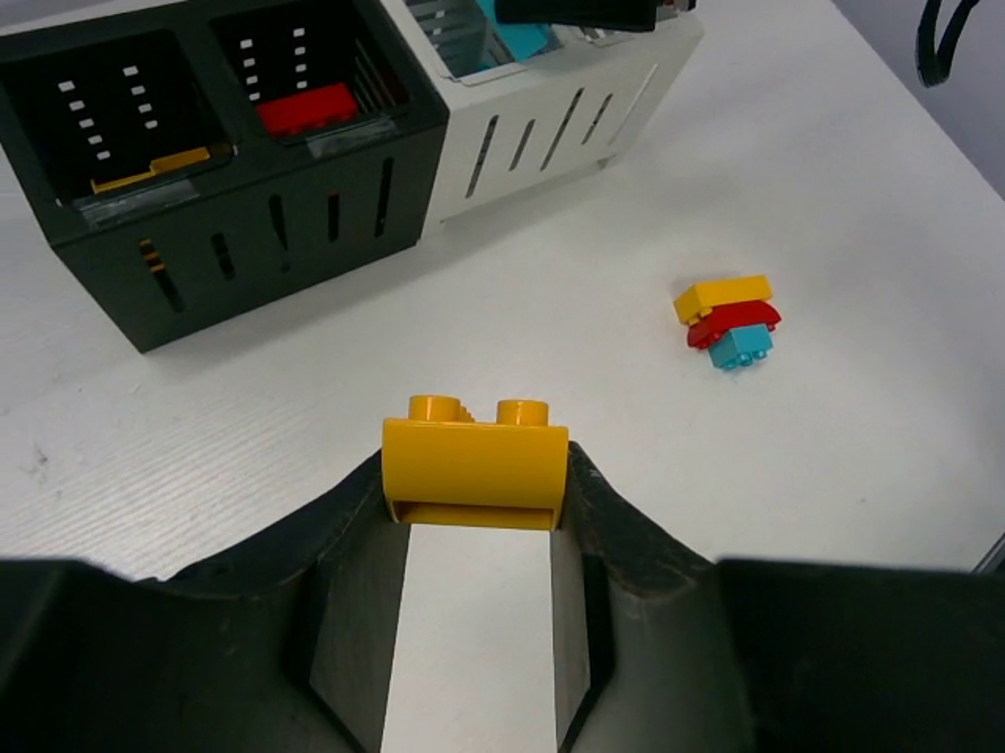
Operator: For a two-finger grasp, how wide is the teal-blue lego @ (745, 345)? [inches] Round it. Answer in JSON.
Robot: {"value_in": 1}
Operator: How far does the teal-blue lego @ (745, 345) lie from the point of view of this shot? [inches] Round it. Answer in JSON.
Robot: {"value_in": 17}
